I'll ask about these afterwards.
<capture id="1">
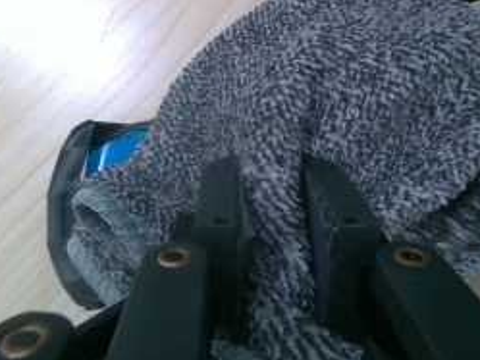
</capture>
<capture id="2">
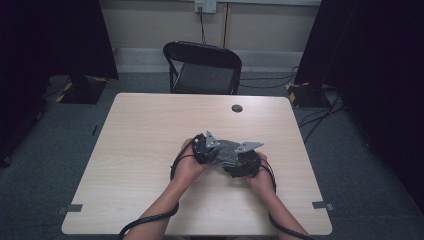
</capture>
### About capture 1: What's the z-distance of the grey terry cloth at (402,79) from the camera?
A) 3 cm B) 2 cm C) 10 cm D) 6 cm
C

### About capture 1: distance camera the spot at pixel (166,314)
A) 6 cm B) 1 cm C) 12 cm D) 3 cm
A

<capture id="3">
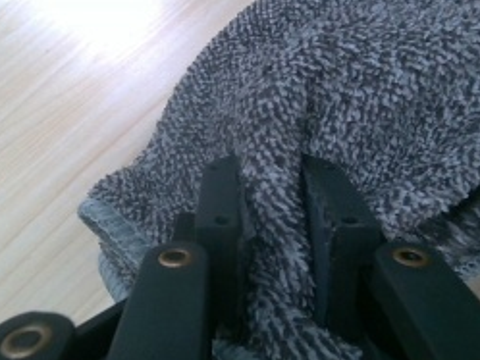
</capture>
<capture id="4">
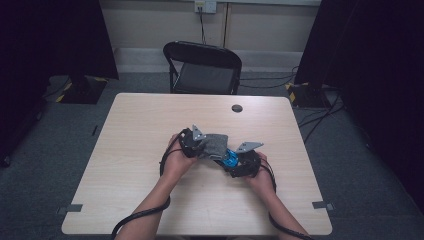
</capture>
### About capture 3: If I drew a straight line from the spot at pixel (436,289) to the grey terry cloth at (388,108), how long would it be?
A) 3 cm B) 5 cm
B

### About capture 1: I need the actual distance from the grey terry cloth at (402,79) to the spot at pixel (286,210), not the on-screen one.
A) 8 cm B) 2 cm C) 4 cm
C

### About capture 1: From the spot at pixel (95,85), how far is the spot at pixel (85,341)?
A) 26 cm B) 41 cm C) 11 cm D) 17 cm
D

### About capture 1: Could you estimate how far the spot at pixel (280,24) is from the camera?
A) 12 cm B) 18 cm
A

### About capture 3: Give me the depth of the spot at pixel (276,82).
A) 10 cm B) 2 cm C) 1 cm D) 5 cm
A

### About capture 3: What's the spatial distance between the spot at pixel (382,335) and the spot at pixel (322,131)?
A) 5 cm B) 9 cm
A

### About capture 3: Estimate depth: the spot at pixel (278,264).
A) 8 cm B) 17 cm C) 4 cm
A

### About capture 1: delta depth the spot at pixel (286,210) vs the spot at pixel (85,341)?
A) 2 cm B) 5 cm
A

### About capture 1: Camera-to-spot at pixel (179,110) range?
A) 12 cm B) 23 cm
A

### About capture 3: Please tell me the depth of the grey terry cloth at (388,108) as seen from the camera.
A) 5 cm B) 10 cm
B

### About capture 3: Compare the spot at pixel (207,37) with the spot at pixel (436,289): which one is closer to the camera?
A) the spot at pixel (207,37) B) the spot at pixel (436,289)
B

